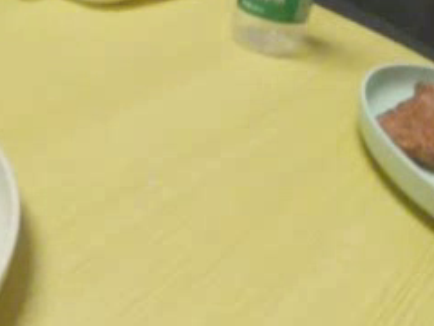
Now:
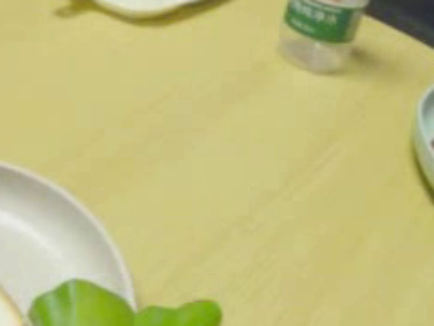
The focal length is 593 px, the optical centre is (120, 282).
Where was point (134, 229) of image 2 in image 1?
[51, 175]
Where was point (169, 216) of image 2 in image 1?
[88, 166]
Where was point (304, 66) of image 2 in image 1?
[257, 49]
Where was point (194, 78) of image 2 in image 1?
[141, 54]
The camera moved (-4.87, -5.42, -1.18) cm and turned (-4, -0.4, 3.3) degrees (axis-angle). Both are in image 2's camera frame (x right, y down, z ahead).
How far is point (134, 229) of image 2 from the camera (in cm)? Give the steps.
In image 1: (51, 175)
Lens distortion: too large to triangulate
Depth by eye ≈ 33.2 cm
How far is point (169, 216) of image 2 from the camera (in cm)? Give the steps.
In image 1: (88, 166)
Lens distortion: too large to triangulate
Depth by eye ≈ 34.0 cm
